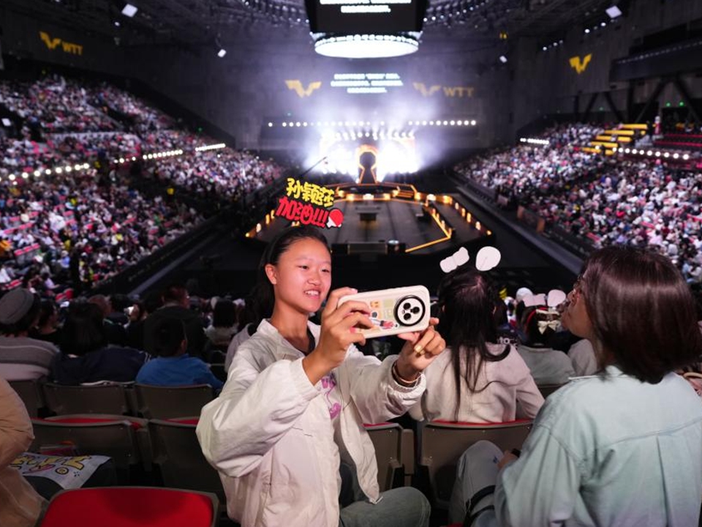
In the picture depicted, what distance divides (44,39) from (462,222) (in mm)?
25916

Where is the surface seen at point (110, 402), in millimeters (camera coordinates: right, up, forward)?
(-1742, -1012, 4108)

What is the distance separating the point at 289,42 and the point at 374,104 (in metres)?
7.61

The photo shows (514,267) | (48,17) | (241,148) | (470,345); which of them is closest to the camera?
(470,345)

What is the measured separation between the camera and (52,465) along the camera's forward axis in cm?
257

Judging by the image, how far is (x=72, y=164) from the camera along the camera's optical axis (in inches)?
814

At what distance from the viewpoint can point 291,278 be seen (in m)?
2.09

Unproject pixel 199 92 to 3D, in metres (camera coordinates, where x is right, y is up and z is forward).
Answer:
(-11.29, 12.73, 41.93)

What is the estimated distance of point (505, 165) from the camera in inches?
1307

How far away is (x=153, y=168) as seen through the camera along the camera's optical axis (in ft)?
84.2

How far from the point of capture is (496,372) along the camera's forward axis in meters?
2.92

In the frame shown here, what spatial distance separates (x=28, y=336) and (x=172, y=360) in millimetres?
1526

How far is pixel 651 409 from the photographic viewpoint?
1442mm

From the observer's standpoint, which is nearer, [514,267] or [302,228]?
[302,228]

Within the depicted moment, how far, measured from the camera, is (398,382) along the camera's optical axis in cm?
189

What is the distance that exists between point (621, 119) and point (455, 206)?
11499 millimetres

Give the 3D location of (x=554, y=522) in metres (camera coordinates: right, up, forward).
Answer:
(0.54, -0.69, 1.46)

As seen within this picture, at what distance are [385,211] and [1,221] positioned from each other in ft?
49.7

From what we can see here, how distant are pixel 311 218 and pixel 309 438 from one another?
463 cm

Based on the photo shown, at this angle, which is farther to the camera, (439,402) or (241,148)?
(241,148)

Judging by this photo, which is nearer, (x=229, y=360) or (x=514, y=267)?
(x=229, y=360)

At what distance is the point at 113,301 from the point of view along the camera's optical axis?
8992mm

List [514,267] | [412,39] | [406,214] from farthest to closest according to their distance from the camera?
[406,214], [412,39], [514,267]
